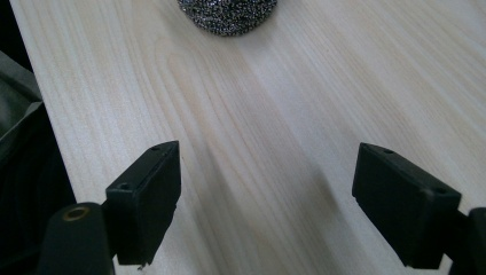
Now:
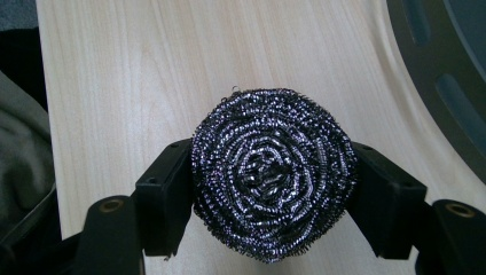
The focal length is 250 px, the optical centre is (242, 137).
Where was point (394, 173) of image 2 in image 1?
on the gripper
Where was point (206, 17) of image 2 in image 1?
out of view
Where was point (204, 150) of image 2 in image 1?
moved
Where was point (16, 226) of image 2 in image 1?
out of view
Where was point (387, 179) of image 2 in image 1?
on the gripper
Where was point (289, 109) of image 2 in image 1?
moved
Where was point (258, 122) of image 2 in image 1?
out of view
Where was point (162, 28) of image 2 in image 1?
out of view
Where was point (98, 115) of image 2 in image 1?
out of view
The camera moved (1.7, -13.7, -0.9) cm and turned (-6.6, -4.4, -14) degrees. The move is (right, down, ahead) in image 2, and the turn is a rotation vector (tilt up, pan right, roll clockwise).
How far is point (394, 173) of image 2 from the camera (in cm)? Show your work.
Match in image 1: it moves with the camera, so can't triangulate
Estimated depth: about 7.0 cm
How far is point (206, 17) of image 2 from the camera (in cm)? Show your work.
Match in image 1: out of view, so can't triangulate
Estimated depth: about 17.2 cm
